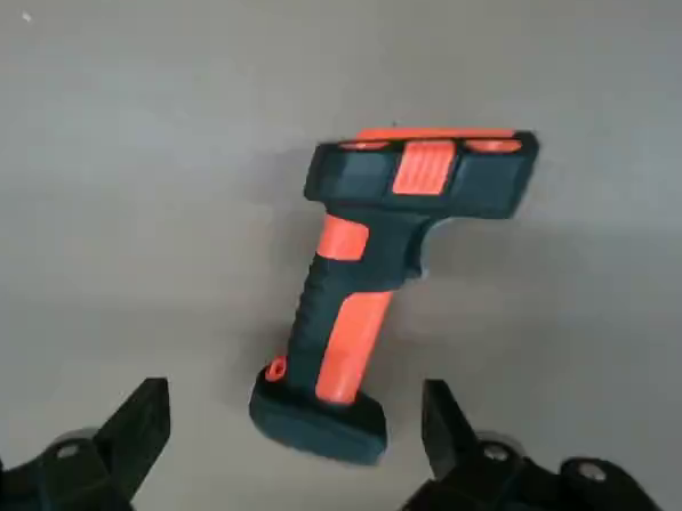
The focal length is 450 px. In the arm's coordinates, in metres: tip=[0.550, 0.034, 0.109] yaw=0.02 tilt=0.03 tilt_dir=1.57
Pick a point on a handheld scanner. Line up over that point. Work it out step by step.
Handheld scanner: at (364, 295)
Going straight down, the gripper lands at: (307, 331)
Error right in the image ~ 0.028 m
Error up in the image ~ 0.019 m
Image right, in the arm's axes = (cos(yaw), sin(yaw)) = (cos(0.02), sin(0.02)) = (1.000, 0.020)
Image up, in the arm's axes = (-sin(yaw), cos(yaw)) = (-0.020, 1.000)
Move = error right * image right + error up * image up = 0.028 * (1.000, 0.020) + 0.019 * (-0.020, 1.000) = (0.028, 0.020) m
New position = tip + move = (0.550, 0.034) + (0.028, 0.020) = (0.578, 0.054) m
Length of the move = sqrt(0.028**2 + 0.020**2) = 0.034 m
Already lined up (within 0.02 m)? 0.034 >= 0.02, so no
